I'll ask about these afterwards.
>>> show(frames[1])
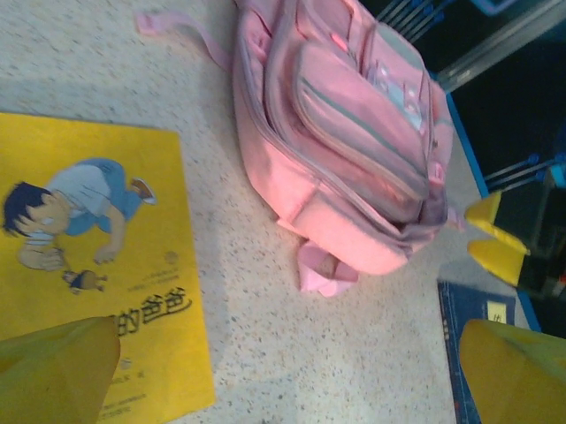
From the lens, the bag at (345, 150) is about 0.347 metres away.
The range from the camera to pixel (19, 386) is 0.061 metres.
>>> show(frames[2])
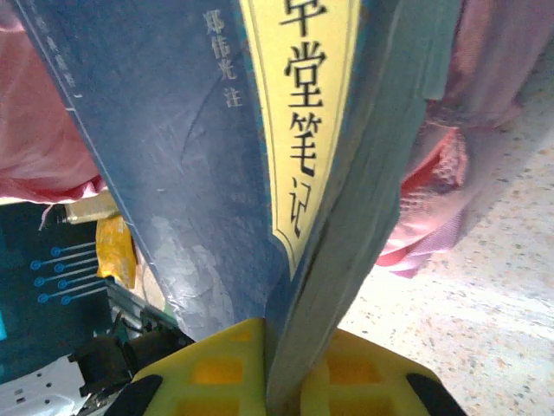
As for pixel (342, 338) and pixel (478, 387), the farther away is pixel (478, 387).
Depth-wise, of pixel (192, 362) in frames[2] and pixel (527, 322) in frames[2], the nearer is pixel (192, 362) in frames[2].
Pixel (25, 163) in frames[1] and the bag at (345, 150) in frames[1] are 0.264 metres apart.
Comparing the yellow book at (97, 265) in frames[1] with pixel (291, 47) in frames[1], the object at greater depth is pixel (291, 47) in frames[1].
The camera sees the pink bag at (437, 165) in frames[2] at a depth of 0.187 metres.
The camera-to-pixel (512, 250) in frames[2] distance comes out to 0.189 metres.
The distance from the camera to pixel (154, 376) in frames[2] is 0.063 metres.
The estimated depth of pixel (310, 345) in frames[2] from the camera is 0.061 metres.
